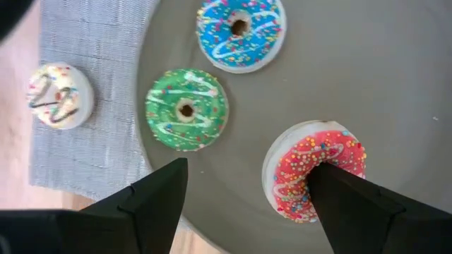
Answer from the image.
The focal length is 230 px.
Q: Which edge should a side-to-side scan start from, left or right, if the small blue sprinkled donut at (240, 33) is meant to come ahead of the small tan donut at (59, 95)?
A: right
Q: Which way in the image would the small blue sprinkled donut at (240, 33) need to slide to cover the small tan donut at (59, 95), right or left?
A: left
